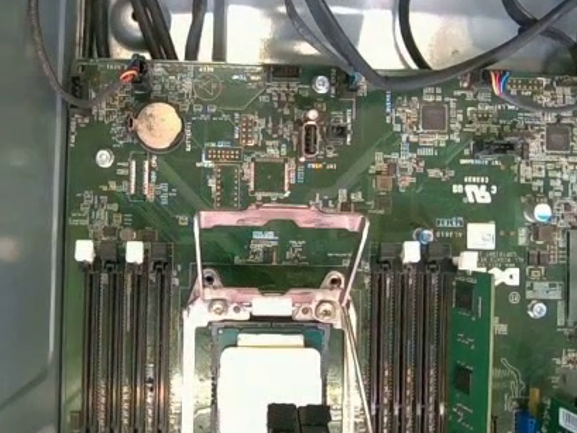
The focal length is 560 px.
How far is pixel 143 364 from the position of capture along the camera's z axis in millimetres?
239

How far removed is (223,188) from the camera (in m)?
0.246

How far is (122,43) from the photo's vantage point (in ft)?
0.853

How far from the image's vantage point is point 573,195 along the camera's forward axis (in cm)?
26.0

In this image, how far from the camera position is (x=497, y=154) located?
0.256m

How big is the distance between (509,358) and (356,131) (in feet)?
0.406

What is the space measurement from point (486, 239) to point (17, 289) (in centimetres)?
19.6

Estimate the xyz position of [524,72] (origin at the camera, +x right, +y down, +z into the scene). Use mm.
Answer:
(108, -66, 260)

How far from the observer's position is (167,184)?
0.244 metres

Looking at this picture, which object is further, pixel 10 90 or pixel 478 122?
pixel 478 122

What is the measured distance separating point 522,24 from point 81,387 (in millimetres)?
250

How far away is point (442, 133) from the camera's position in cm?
25.6

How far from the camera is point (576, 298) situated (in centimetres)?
25.3

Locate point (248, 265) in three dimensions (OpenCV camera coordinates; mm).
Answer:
(-18, 22, 247)

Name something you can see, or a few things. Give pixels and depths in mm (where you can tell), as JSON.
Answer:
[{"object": "cpu", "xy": [267, 388], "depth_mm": 238}, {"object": "coin battery", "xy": [158, 124], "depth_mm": 238}, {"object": "wire bar", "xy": [284, 210]}]

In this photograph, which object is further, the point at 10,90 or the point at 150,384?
the point at 150,384

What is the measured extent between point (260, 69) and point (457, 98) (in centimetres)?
9.0

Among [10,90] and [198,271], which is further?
[198,271]
